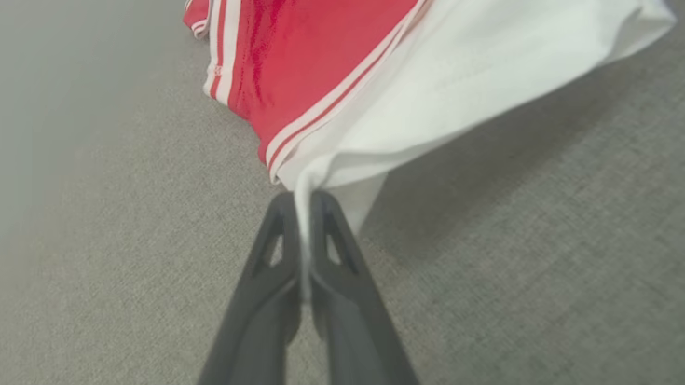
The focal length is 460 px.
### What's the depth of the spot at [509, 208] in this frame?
Roughly 15.8cm.

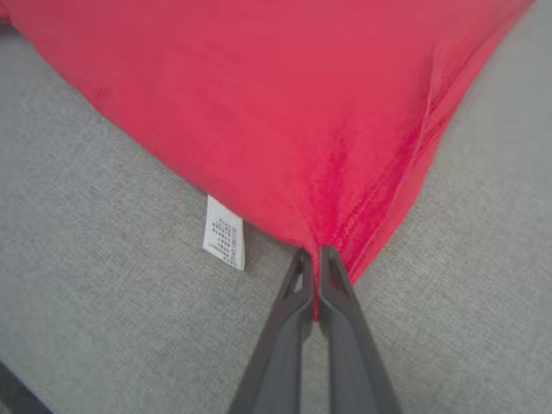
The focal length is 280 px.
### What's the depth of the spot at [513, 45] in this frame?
Roughly 18.6cm.

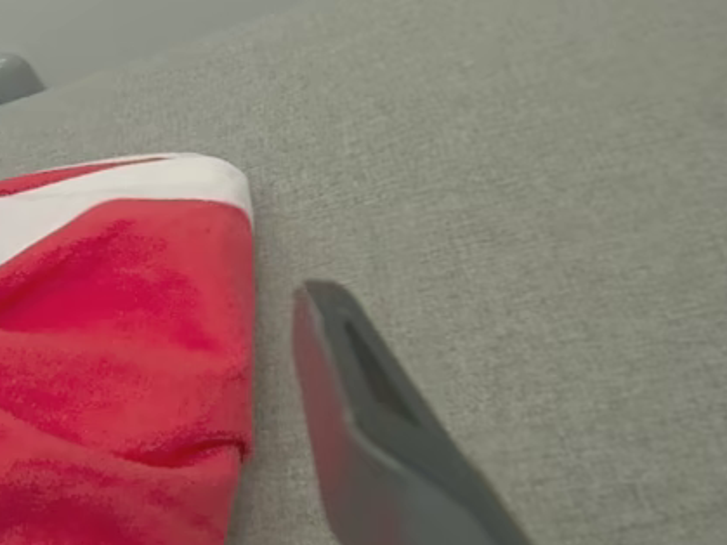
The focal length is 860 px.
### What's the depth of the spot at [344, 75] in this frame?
Roughly 29.4cm.

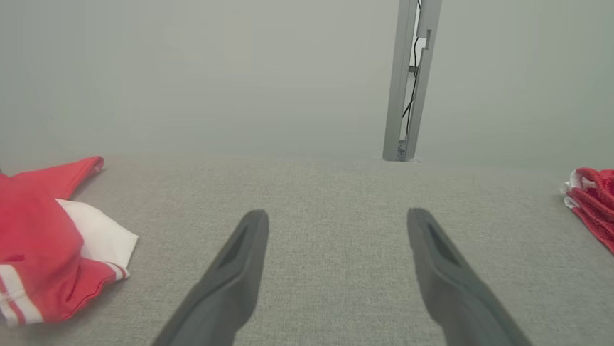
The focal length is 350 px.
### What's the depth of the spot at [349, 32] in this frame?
Roughly 63.9cm.

